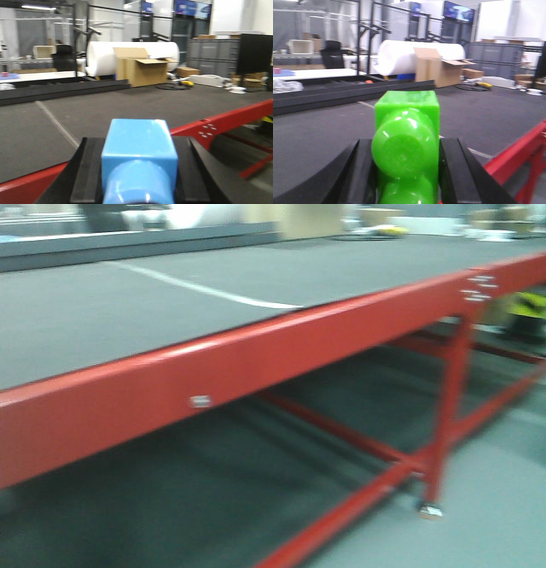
the conveyor @ [325, 128] range from camera ... 1.0 m
the green block @ [407, 112] camera distance ... 0.1 m
Euclidean the green block @ [407, 112]–the conveyor @ [325, 128] ... 0.9 m
camera-to-point [494, 168] distance ... 0.7 m
camera depth of point [423, 66] ... 1.8 m
z offset point [536, 82] from point [399, 118] ... 1.8 m
viewer distance to point [426, 76] ... 1.8 m
